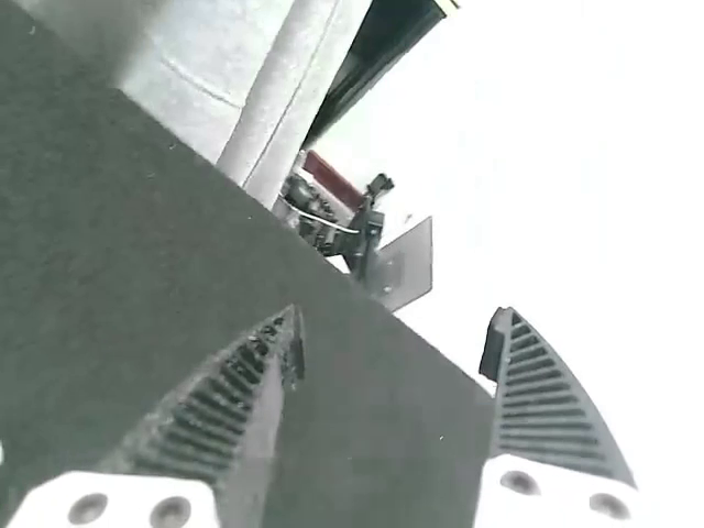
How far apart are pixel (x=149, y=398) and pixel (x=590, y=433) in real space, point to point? 0.125 m
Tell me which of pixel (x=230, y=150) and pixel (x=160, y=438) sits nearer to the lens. pixel (x=160, y=438)
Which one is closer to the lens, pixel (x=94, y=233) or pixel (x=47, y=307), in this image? pixel (x=47, y=307)
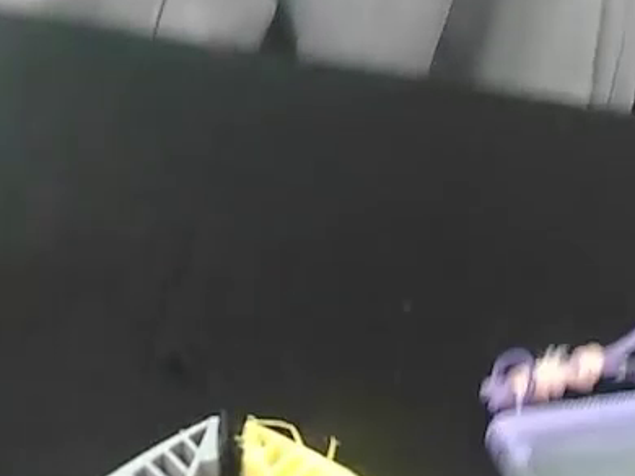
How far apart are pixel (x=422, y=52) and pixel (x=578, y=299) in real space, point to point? 0.364 m
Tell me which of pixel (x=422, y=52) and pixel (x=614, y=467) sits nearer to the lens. pixel (x=614, y=467)
